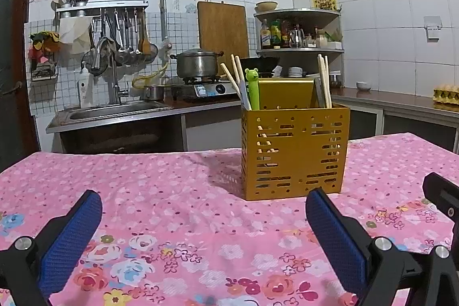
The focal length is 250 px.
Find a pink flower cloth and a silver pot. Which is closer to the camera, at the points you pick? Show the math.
Pink flower cloth: at (196, 286), depth ≈ 18.9 cm
Silver pot: at (196, 63), depth ≈ 138.2 cm
Compare the depths: 18.9 < 138.2
Answer: pink flower cloth
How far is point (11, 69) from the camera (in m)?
1.202
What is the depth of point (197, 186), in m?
0.379
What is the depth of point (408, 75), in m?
1.304
